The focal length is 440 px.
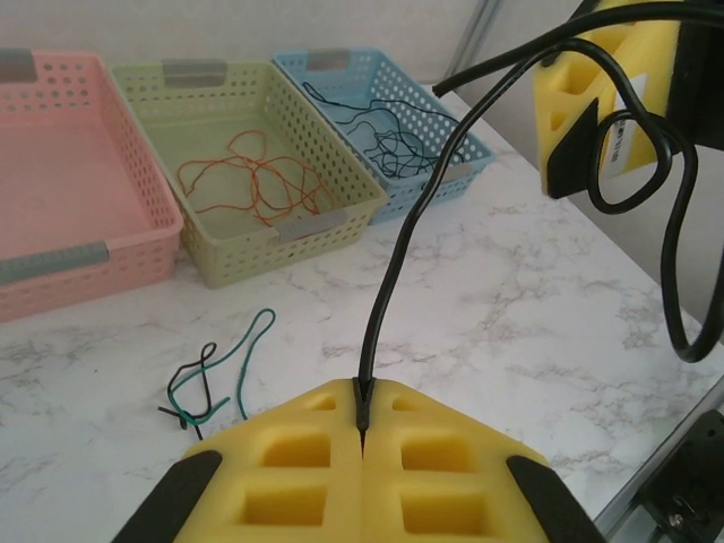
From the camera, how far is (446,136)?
0.668 meters

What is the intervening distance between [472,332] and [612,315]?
0.241 meters

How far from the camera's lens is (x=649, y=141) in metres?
0.139

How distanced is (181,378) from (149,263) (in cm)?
10.7

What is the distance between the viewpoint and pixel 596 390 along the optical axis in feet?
1.688

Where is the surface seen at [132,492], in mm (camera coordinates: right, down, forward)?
(-166, 163, 320)

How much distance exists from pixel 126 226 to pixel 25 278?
0.473 ft

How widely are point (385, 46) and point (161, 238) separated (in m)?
0.622

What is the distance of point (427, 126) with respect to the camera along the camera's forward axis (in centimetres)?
68.7

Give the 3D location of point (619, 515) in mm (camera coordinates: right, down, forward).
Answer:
(252, 237, 424)

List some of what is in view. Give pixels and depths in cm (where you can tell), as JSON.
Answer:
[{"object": "thin dark tangled cables", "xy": [396, 147]}, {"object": "desk", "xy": [509, 339], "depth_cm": 52.4}, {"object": "black cable", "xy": [393, 272]}, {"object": "green strands", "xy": [241, 370]}, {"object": "pale green perforated plastic basket", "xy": [243, 255], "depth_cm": 42.0}]

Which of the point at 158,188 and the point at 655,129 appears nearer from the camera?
the point at 655,129

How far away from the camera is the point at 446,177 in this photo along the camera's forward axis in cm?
56.9

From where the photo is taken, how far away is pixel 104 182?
0.487m

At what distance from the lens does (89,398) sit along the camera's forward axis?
13.80 inches

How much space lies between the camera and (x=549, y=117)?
0.401ft

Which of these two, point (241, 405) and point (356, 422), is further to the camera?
point (241, 405)

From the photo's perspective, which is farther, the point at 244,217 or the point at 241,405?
the point at 244,217
